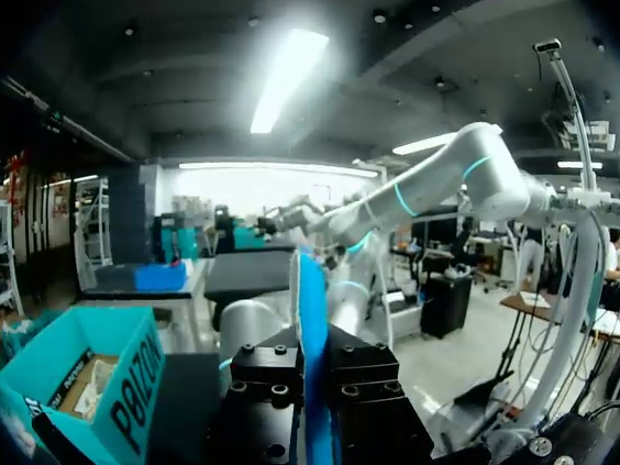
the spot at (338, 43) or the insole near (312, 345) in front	insole near (312, 345)
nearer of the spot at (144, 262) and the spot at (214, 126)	spot at (144, 262)
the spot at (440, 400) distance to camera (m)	1.00
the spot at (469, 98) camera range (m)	2.28
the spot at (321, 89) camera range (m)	2.79
